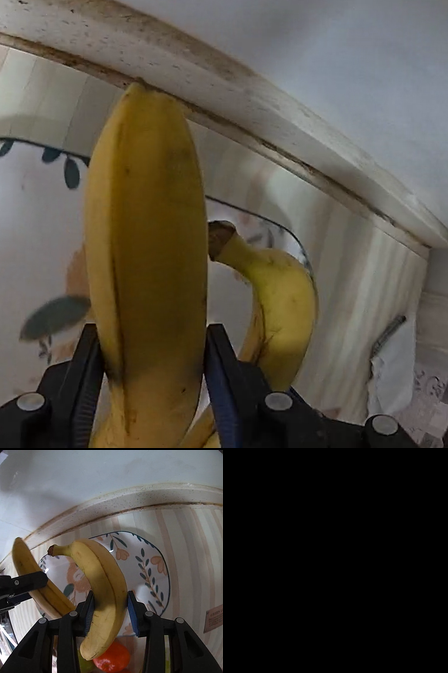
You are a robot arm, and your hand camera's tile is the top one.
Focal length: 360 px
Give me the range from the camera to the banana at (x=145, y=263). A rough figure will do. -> 3 inches
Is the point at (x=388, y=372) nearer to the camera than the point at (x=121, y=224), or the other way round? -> the point at (x=121, y=224)
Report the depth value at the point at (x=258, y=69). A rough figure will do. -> 7 inches
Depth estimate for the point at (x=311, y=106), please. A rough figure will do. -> 8 inches
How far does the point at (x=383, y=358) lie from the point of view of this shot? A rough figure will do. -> 14 inches
